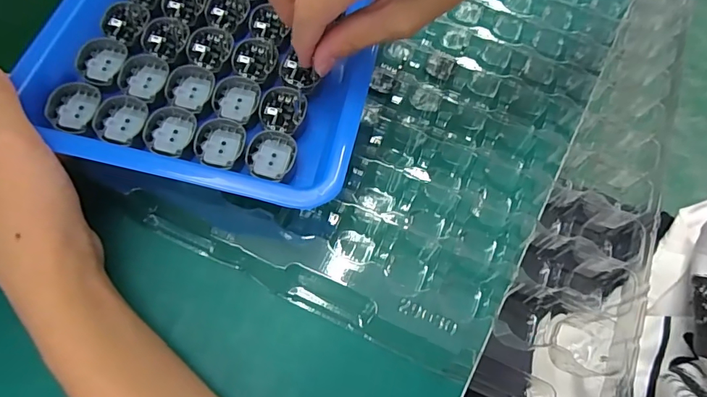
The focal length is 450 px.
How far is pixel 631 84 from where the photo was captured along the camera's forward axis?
19.99 inches

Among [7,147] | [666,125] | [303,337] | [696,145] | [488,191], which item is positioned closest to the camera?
[7,147]

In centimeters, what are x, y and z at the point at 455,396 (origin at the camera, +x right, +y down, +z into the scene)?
(5.2, 10.1, 22.8)

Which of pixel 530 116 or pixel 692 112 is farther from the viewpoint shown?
pixel 692 112

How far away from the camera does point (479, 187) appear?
0.914ft

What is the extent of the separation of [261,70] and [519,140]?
0.169 metres

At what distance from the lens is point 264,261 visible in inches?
9.85

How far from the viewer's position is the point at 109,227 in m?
0.243

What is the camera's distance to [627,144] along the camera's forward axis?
1.568 ft

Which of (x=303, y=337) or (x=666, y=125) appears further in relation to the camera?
(x=666, y=125)

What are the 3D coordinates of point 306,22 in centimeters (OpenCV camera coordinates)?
(-2.2, -8.2, 20.8)

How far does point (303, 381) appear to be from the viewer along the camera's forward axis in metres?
0.229

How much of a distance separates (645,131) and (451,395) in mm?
402

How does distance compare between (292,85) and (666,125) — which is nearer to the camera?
(292,85)

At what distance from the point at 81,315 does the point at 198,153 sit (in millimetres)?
91

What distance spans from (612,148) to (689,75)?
3.744ft

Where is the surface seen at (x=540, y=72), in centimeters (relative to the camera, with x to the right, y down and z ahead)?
(13.4, -9.1, 32.3)

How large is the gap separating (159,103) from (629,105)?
48.2 centimetres

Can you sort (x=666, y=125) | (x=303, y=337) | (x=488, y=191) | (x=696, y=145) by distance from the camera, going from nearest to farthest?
(x=303, y=337)
(x=488, y=191)
(x=666, y=125)
(x=696, y=145)

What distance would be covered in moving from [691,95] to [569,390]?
1312 mm

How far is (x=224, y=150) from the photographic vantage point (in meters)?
0.235

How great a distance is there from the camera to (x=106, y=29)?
10.19 inches

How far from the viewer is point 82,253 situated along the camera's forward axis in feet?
0.671
